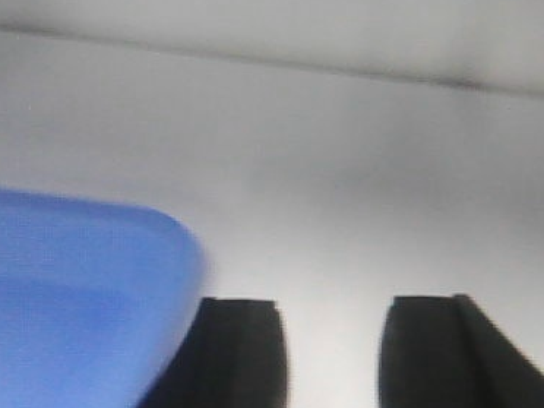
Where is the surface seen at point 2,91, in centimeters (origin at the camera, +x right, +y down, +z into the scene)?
(-16.1, -6.8, 44.9)

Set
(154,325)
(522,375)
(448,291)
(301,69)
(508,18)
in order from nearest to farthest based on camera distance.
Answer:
(522,375), (154,325), (448,291), (508,18), (301,69)

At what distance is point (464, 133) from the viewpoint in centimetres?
42.3

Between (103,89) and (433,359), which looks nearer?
(433,359)

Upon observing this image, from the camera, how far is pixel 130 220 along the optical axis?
1.021ft

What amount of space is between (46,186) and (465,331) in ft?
1.043

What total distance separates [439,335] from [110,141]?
0.339m

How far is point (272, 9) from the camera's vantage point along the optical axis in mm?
460

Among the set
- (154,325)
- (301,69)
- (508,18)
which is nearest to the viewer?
(154,325)

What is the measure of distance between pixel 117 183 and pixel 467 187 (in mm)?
184

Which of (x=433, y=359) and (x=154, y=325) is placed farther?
(x=154, y=325)

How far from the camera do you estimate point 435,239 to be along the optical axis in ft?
1.149

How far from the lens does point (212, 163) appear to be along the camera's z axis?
39.7 cm

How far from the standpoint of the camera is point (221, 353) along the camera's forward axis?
0.095m

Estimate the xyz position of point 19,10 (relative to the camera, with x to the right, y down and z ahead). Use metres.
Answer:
(-0.172, -0.133, 0.508)

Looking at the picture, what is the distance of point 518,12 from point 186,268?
26.4 cm

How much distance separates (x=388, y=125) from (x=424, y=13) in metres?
0.076

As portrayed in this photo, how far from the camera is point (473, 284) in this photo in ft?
1.074

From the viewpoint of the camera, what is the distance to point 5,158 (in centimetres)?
39.9

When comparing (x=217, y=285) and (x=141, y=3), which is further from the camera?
(x=141, y=3)

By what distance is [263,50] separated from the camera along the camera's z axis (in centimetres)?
48.2

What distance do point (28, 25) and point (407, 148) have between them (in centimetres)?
28.2

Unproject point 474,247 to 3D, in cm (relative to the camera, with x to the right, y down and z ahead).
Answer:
(9.8, 2.1, 34.7)
